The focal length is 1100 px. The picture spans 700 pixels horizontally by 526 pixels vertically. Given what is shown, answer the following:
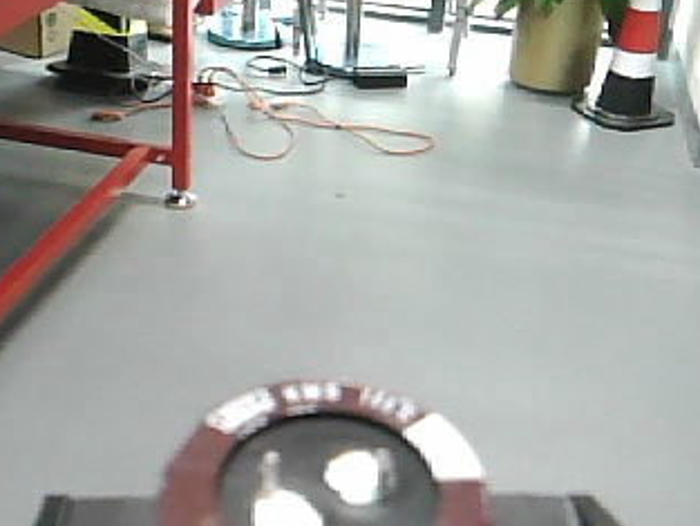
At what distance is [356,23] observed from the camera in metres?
3.542

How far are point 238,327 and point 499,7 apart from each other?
5.538 feet

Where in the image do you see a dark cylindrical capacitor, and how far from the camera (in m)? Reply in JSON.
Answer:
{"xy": [325, 511], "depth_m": 0.096}

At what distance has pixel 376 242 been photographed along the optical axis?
2.555m

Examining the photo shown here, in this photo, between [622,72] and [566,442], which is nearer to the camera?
[566,442]

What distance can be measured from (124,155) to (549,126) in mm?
1319

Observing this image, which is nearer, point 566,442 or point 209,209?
point 566,442

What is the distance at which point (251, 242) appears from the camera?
8.237 ft

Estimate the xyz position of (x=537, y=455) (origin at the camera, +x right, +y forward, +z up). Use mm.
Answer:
(321, 1908, -329)

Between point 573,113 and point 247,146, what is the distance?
105.2 centimetres

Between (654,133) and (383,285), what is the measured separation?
1307 mm

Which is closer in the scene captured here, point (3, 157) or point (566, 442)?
point (566, 442)

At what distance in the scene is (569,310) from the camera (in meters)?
2.349

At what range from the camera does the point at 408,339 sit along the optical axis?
2.199 m

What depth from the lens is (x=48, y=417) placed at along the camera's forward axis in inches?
74.60

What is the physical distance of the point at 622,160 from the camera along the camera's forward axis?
3.112 meters

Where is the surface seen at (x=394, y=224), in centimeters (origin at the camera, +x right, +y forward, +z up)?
(10.7, 264.2, 9.0)

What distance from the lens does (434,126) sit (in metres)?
3.233
